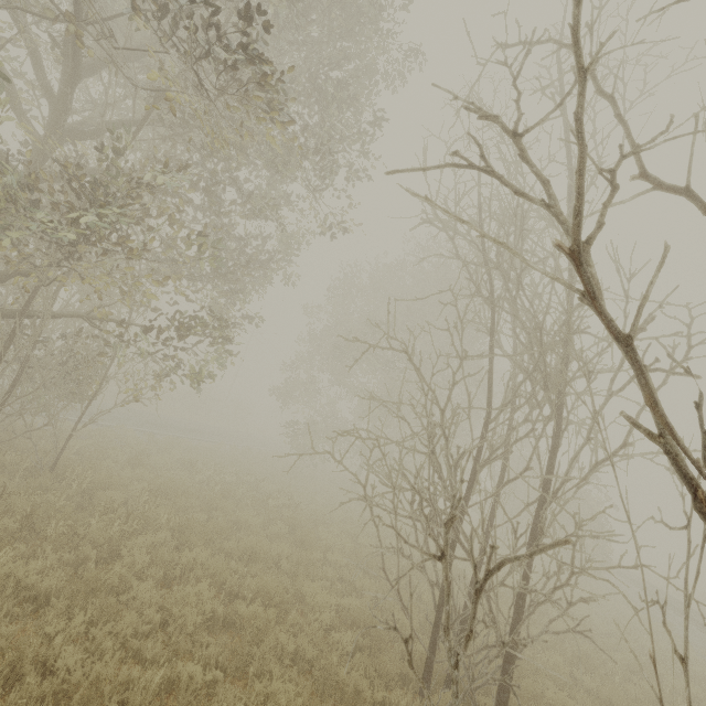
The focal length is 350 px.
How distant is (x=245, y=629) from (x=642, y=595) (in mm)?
24209

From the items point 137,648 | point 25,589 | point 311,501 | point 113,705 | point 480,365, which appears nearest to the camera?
point 113,705

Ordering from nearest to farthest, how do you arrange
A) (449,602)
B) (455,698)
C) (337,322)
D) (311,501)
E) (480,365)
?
(455,698), (449,602), (311,501), (480,365), (337,322)

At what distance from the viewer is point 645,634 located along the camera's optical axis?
1351 cm

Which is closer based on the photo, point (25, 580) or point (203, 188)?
point (25, 580)

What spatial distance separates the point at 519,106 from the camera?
8.95 ft

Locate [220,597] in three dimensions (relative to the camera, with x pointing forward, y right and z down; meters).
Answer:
(6.75, -2.54, 4.67)

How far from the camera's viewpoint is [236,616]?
18.6 feet

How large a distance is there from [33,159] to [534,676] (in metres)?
14.5

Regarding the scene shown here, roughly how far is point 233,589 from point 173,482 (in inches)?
206

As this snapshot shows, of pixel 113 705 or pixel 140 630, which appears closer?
pixel 113 705

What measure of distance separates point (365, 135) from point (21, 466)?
38.3 feet

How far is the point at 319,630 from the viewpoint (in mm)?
6305

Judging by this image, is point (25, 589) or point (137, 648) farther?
point (25, 589)

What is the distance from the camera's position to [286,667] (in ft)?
17.8

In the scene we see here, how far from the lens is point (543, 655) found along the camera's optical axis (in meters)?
8.16

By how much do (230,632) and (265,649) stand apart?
3.63ft

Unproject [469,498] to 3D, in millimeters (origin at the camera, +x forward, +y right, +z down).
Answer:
(6035, 1990, 2480)

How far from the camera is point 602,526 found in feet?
68.2

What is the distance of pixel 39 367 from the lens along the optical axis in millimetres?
8062

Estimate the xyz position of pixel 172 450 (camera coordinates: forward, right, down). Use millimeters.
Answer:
(14891, -7608, 4118)

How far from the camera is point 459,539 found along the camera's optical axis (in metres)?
5.60
